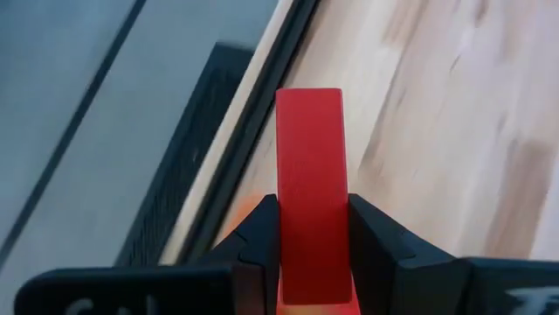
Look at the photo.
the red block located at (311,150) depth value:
4.1 inches
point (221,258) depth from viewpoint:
2.4 inches
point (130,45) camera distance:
59.5 inches
